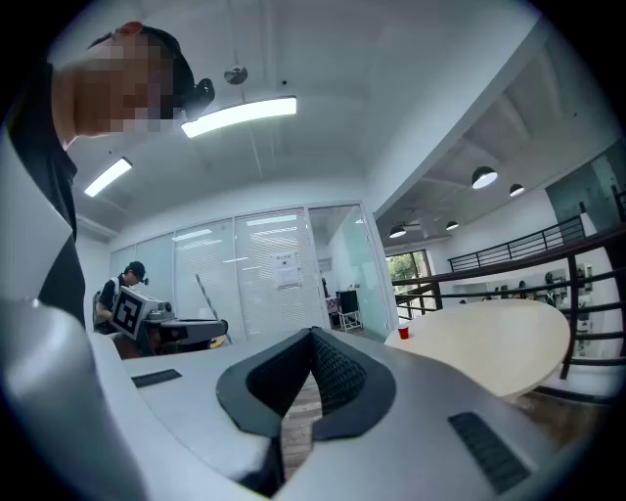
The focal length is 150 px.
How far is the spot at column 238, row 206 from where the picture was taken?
Roughly 215.1 centimeters.

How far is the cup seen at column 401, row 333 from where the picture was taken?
Roughly 74.9 centimeters.

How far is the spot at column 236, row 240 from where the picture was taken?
Roughly 200.8 centimeters.

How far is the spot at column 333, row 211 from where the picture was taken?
Roughly 243.6 centimeters.

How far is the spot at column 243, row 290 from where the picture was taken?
Roughly 187.1 centimeters.

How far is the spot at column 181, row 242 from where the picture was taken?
Roughly 193.3 centimeters.

